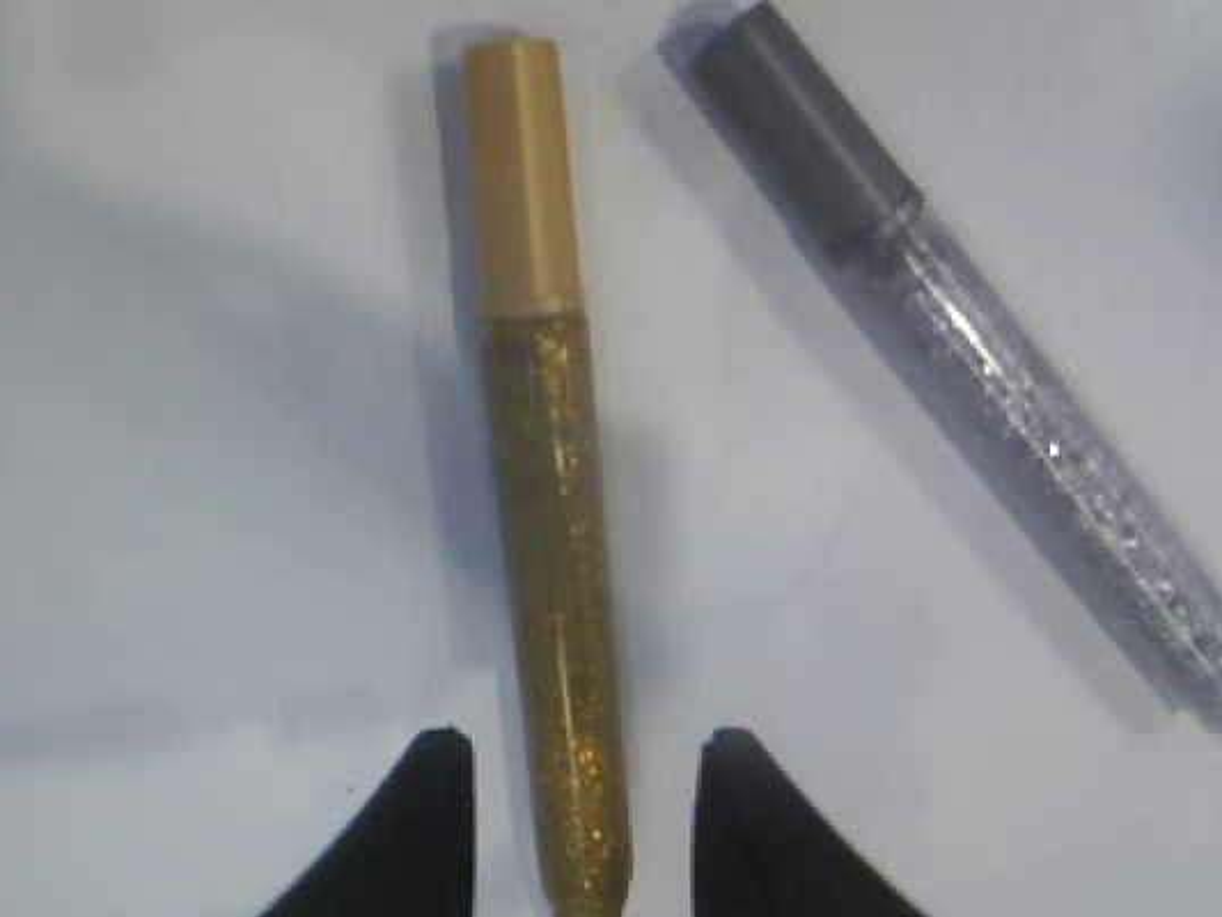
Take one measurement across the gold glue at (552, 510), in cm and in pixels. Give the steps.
Physical size: about 1.3 cm
Edges: (503, 514), (602, 506)
Size in pixels = sqrt((602 - 503)^2 + (514 - 506)^2) = 99 px
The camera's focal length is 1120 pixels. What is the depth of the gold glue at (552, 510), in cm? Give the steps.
Distance from the camera = focal length * physical size / size in pixels = 1120 * 1.3 / 99 = 14.7 cm
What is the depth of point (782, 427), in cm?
15.8
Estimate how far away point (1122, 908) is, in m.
0.188
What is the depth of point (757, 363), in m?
0.155
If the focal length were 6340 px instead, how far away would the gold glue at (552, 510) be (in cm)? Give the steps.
Distance from the camera = focal length * physical size / size in pixels = 6340 * 1.3 / 99 = 83.3 cm
